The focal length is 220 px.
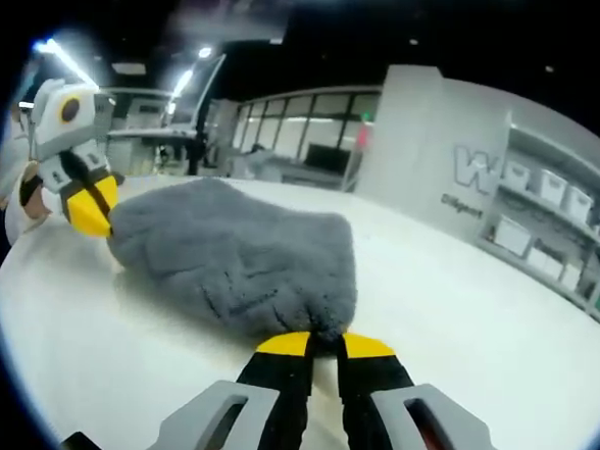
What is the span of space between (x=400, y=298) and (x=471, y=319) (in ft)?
0.38

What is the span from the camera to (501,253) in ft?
4.83

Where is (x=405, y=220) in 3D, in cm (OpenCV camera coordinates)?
(42.6, -1.9, 79.9)

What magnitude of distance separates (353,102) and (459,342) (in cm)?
416.4

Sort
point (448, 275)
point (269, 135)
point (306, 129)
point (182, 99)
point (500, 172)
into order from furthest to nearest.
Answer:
point (269, 135)
point (306, 129)
point (500, 172)
point (182, 99)
point (448, 275)

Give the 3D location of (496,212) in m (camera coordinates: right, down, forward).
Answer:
(2.213, -0.167, 1.684)

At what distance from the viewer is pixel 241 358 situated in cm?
11.7

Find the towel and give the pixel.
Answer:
(245, 255)

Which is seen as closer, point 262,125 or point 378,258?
point 378,258

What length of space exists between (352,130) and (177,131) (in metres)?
3.59

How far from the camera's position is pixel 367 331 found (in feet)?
0.55

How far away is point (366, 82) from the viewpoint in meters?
3.08

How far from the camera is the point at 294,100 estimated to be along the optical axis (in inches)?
177.87

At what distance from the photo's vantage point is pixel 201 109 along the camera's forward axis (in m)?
0.53

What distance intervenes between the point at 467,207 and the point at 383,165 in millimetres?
1300

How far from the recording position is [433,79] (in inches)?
80.41

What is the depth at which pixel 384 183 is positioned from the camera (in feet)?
9.15

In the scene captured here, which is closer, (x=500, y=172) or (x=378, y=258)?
(x=378, y=258)
